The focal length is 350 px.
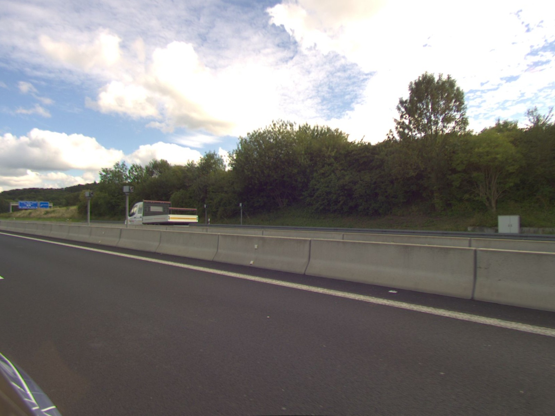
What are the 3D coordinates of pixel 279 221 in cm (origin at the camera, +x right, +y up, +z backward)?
(24, -130, -3626)

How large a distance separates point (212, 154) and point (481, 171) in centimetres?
3676

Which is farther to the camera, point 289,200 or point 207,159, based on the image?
point 207,159

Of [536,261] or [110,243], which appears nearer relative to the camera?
[536,261]

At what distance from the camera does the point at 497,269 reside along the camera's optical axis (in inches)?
208

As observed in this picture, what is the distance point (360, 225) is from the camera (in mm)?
29228

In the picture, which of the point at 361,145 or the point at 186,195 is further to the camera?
the point at 186,195

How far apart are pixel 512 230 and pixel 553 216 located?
2659mm

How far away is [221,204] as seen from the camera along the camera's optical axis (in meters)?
41.9

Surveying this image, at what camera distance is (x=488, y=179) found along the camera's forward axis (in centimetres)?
2375

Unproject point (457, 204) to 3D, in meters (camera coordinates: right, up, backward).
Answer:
(13.65, 0.28, -25.58)

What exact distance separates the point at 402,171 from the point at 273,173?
13.4 metres

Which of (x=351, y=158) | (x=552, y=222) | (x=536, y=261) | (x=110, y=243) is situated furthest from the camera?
(x=351, y=158)

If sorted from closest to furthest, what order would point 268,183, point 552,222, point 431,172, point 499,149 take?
point 552,222 < point 499,149 < point 431,172 < point 268,183

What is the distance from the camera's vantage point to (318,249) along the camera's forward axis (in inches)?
306

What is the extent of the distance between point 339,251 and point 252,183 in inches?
1097

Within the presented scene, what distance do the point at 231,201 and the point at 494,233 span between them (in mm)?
28566

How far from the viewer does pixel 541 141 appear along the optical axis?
21723 mm

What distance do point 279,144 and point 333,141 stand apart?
5.79 meters

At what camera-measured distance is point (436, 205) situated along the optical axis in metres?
26.1

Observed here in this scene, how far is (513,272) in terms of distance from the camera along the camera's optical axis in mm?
5130

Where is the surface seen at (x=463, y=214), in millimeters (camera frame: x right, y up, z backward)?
(13492, -474, -24500)

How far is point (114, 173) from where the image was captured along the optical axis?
66.1m
